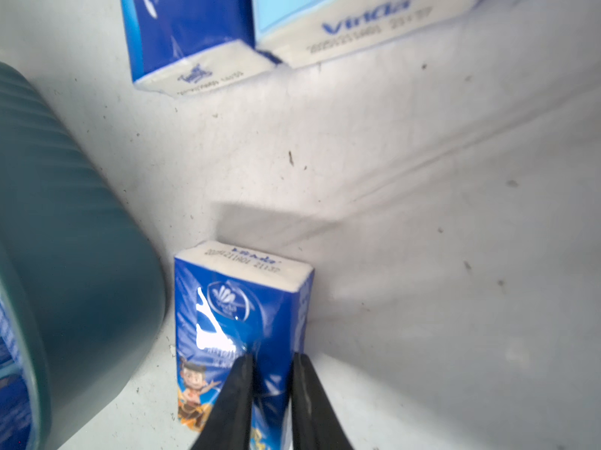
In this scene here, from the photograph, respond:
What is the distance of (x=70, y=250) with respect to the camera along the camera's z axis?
92mm

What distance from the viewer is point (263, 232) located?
0.346 ft

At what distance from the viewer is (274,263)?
9.7 cm

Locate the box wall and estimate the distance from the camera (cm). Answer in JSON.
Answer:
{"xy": [58, 234], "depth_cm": 9.3}

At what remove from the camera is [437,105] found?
78 mm

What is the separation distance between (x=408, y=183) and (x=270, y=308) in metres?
0.06

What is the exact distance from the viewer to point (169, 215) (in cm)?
12.4

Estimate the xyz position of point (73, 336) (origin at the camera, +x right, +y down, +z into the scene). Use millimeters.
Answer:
(-84, 39, 84)

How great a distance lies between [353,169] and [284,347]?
6.0 cm

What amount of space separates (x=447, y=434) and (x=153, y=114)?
0.563 feet

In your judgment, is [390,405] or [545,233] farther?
[390,405]

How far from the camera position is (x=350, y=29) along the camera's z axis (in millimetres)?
72

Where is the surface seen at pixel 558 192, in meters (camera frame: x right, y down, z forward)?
(0.065, -0.008, 0.072)

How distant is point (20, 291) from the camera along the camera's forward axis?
0.07 meters

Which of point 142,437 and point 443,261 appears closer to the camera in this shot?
point 443,261

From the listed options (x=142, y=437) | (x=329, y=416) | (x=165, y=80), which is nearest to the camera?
(x=329, y=416)

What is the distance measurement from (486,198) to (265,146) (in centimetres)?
7.3

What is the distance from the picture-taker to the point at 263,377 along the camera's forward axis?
3.35 inches
